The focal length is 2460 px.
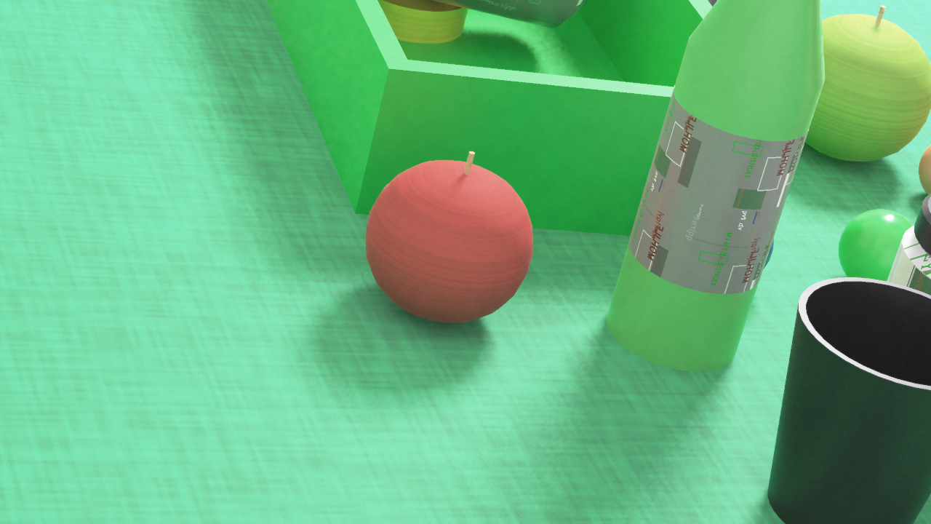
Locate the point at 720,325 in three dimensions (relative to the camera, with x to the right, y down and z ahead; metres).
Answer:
(0.111, 0.028, 1.069)

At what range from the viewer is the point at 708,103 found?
1.02m

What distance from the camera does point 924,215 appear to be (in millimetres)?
1037

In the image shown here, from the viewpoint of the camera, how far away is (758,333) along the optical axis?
1.12 metres

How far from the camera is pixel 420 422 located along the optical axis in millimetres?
990

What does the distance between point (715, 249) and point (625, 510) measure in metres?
0.14

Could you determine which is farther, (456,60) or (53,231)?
(456,60)

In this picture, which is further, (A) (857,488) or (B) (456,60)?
(B) (456,60)

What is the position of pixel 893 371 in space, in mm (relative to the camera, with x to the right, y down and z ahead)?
(176, 45, 1008)

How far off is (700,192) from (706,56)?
0.06 metres

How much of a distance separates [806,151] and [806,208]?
2.79 inches

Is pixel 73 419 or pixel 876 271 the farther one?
pixel 876 271

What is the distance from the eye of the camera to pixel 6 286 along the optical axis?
1.01m

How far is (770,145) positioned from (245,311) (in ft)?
0.76

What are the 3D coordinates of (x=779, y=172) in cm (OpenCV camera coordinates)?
(13.3, -3.8, 103.7)

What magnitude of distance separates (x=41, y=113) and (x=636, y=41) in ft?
1.12

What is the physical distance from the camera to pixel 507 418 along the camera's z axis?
3.307ft

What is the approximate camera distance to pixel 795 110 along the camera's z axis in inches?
40.24

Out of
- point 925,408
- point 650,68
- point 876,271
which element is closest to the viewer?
point 925,408

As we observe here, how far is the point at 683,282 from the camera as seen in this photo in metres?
1.06

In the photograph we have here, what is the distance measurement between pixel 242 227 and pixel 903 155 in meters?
0.42

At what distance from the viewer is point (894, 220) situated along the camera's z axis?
1.17 m

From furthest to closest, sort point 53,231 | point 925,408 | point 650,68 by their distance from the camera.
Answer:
point 650,68
point 53,231
point 925,408
